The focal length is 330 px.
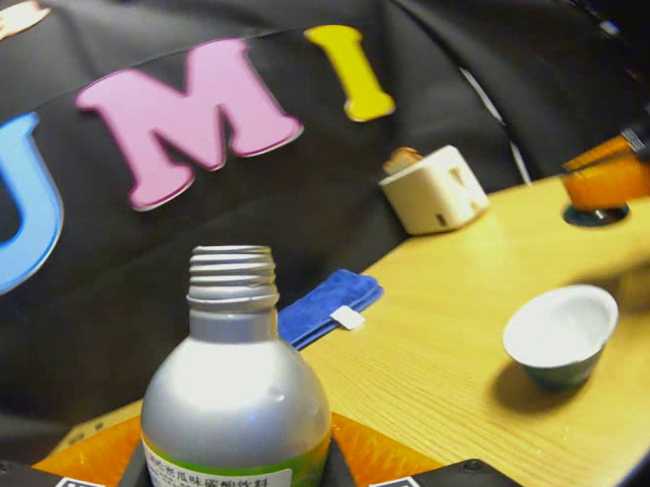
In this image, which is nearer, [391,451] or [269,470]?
[269,470]

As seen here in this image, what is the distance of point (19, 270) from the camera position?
32.5cm

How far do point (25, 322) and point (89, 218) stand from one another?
0.762 feet

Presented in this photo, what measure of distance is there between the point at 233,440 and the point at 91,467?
0.176 ft

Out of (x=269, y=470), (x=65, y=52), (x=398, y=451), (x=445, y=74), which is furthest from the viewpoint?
(x=445, y=74)

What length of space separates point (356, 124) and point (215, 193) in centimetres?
33.7

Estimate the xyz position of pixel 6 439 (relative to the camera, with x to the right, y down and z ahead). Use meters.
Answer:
(-0.560, 0.428, 0.256)

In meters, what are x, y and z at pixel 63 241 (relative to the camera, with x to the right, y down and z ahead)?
(-0.390, -0.011, 0.369)

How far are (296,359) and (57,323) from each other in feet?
1.600

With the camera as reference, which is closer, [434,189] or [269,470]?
[269,470]

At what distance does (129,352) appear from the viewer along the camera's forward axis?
1.300 ft

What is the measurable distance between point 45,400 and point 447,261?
739mm

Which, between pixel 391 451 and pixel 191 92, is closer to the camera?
pixel 391 451

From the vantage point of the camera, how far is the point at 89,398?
358 mm

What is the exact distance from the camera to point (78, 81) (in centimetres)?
37.7

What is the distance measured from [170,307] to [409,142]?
0.629 m

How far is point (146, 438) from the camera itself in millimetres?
69

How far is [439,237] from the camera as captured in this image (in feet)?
2.066

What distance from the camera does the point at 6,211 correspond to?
32.2cm

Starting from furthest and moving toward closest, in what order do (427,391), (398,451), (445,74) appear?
(445,74), (427,391), (398,451)

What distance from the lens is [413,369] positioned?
0.298 meters

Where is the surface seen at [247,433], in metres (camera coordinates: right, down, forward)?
(-0.016, 0.055, 0.067)

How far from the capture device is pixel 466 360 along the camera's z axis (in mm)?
272
